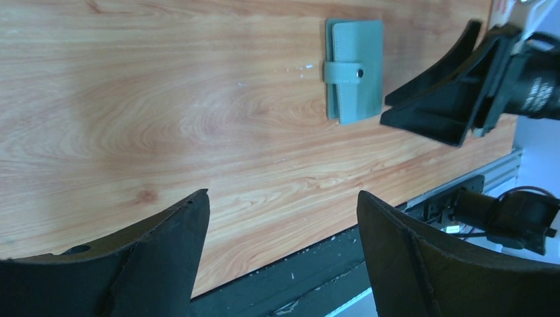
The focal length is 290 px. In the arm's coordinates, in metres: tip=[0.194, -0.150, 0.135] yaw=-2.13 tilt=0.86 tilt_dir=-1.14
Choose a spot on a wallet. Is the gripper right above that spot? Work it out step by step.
Wallet: at (352, 69)
Going straight down, the gripper lands at: (203, 154)
Offset right in the picture: about 0.155 m
Offset up in the picture: about 0.083 m
Picture right, in the arm's axes = (cos(yaw), sin(yaw)) = (cos(-2.13), sin(-2.13)) = (-0.531, -0.848)
Picture up, in the arm's axes = (-sin(yaw), cos(yaw)) = (0.848, -0.531)
Move = offset right * picture right + offset up * picture up = 0.155 * (-0.531, -0.848) + 0.083 * (0.848, -0.531) = (-0.012, -0.176) m
New position = tip + move = (0.194, -0.150) + (-0.012, -0.176) = (0.182, -0.326) m
Length of the move = sqrt((-0.012)^2 + (-0.176)^2) = 0.176 m
Lined up (within 0.02 m)? 0.176 >= 0.02, so no
